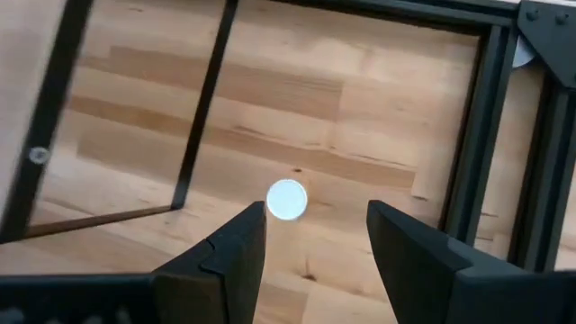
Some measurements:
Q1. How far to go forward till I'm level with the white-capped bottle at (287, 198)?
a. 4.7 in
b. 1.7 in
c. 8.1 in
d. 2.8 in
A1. d

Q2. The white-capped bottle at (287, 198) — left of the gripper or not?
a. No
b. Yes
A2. b

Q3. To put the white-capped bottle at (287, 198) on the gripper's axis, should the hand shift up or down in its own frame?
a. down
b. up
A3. a

